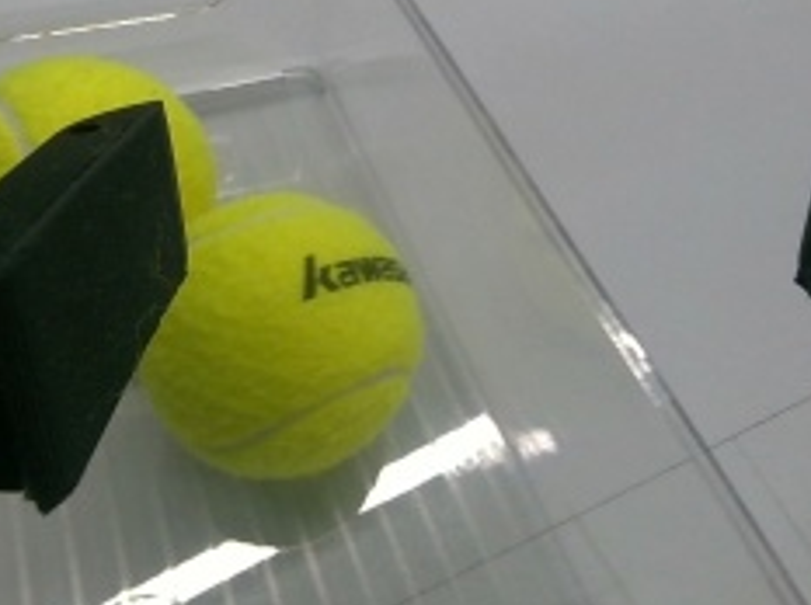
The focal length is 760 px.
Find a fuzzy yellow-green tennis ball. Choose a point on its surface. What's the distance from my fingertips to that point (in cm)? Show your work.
Where the fingertips would meet: at (478, 176), depth: about 10.8 cm
Fuzzy yellow-green tennis ball: at (283, 352), depth: about 15.6 cm
Forward = object depth - fingertip depth = 15.6 - 10.8 = 4.8 cm
Right of the fingertips: about -3.8 cm
Down from the fingertips: about 3.4 cm
Straight-line distance = sqrt(forward^2 + right^2 + down^2) = sqrt(4.8^2 + (-3.8)^2 + 3.4^2) = 7.0 cm
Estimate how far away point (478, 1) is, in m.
0.337
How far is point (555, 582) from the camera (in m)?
0.191
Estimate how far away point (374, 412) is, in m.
0.167
